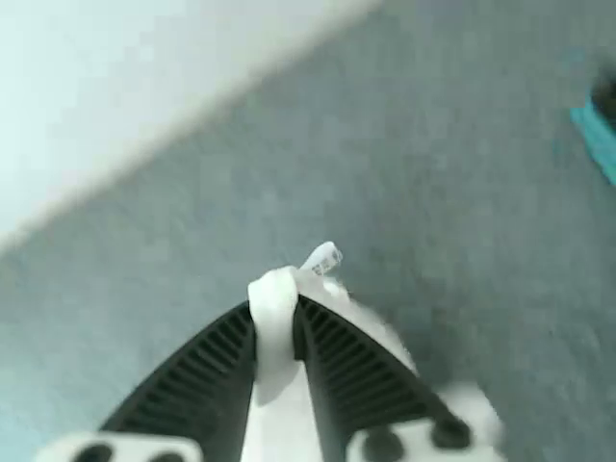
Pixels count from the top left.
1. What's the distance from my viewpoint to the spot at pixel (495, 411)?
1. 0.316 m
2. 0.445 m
1
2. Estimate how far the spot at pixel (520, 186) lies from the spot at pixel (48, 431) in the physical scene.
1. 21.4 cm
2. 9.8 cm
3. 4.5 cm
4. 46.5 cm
4
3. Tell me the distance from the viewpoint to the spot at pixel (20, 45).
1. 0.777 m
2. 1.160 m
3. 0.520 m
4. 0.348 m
4
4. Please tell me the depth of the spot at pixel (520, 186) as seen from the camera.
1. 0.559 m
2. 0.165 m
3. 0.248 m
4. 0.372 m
4
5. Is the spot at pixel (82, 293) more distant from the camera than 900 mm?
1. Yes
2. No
2
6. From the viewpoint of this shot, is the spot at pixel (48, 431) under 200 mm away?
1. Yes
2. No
2
